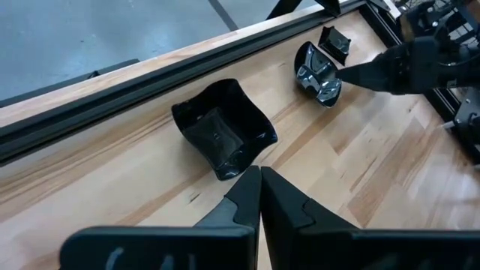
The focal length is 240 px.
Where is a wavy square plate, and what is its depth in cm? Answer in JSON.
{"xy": [223, 135], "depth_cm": 27.2}
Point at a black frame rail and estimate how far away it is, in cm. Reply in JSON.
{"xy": [151, 78], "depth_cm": 24.4}
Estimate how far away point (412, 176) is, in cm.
39.7
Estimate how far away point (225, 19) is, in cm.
158.8
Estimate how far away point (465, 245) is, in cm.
3.6
